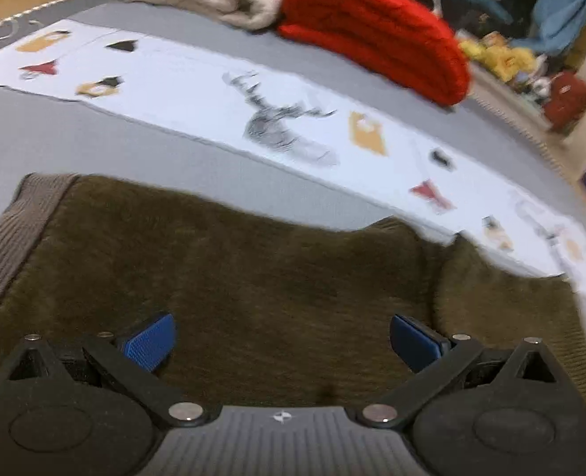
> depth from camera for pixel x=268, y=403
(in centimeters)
17 cm
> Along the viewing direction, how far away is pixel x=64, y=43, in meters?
0.40 m
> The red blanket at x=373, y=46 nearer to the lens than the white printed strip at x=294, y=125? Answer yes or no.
no
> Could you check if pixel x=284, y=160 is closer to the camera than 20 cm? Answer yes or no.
no
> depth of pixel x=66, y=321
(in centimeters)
13 cm
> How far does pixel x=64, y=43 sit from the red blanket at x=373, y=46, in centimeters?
74 cm
